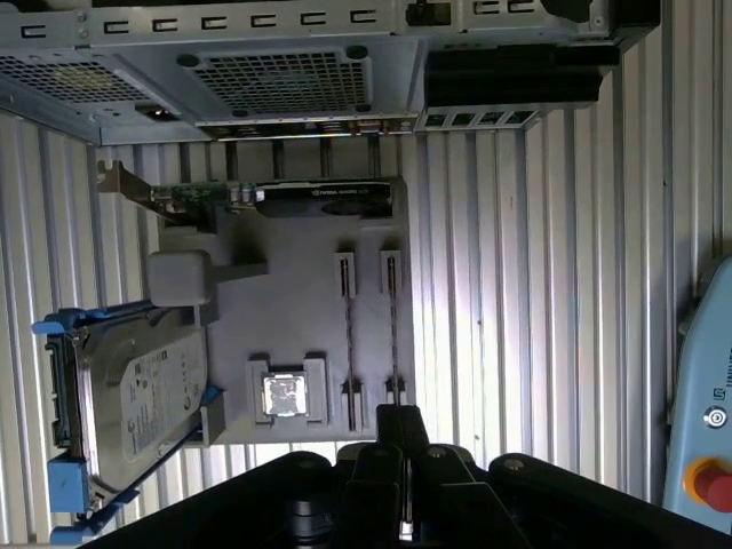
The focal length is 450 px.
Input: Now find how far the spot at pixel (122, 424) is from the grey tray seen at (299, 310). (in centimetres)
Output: approx. 15 cm
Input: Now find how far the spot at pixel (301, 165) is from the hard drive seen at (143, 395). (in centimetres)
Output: approx. 21 cm
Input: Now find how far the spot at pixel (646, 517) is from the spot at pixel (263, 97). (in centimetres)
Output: approx. 27 cm
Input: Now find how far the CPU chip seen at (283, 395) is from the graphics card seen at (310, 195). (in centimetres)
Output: approx. 17 cm
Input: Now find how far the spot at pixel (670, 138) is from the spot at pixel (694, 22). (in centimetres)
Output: approx. 9 cm
